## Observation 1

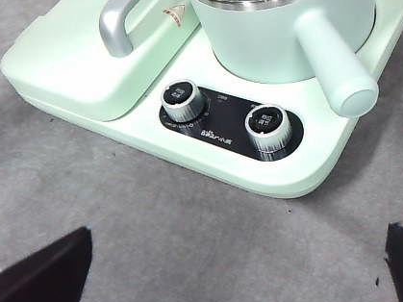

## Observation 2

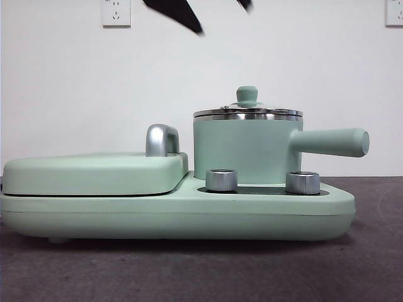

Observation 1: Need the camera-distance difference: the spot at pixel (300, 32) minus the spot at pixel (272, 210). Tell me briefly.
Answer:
Approximately -52 mm.
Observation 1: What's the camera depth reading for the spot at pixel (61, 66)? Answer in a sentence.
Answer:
It's roughly 413 mm from the lens.
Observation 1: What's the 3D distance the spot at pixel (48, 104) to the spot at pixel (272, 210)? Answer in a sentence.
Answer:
They're about 243 mm apart.
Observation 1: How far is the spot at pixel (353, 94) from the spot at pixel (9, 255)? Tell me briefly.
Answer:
About 341 mm apart.
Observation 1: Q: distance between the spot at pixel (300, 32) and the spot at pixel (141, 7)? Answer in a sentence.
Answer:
That's roughly 162 mm.
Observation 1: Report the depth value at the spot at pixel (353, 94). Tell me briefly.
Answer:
Depth: 255 mm.
